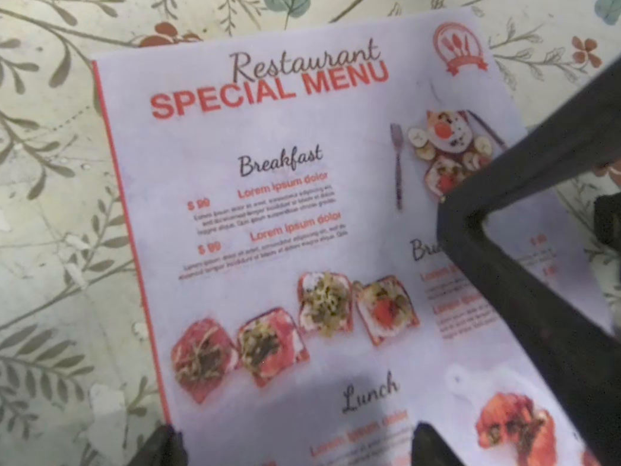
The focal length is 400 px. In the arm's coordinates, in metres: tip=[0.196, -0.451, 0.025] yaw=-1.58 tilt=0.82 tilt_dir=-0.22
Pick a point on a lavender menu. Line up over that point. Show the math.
Lavender menu: at (276, 243)
Where the gripper would land: (283, 436)
Gap right in the picture ≈ -0.002 m
Gap up in the picture ≈ 0.049 m
Picture right, in the arm's axes = (cos(yaw), sin(yaw)) = (cos(-1.58), sin(-1.58)) = (-0.009, -1.000)
Picture up, in the arm's axes = (-sin(yaw), cos(yaw)) = (1.000, -0.009)
Move = gap right · picture right + gap up · picture up = -0.002 · (-0.009, -1.000) + 0.049 · (1.000, -0.009) = (0.049, 0.002) m
Goal = tip + move = (0.196, -0.451) + (0.049, 0.002) = (0.245, -0.449) m
Length of the move = √(0.049² + 0.002²) = 0.049 m
Lined up before moving (within 0.02 m)? 0.049 ≥ 0.02, so no
